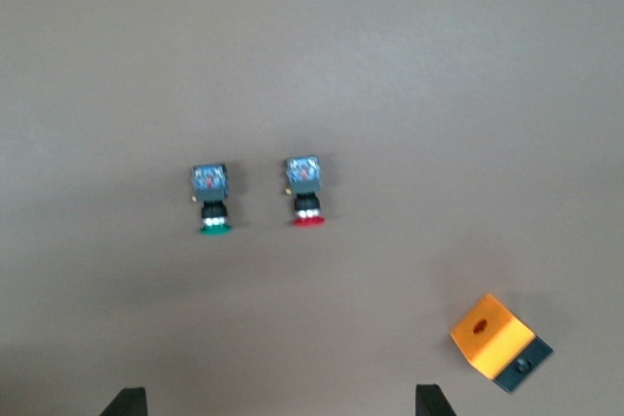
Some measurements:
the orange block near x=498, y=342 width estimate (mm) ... 92
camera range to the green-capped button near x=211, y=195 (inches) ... 19.7
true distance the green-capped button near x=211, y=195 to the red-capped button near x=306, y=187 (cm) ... 10.4
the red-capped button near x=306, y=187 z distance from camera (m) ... 0.501
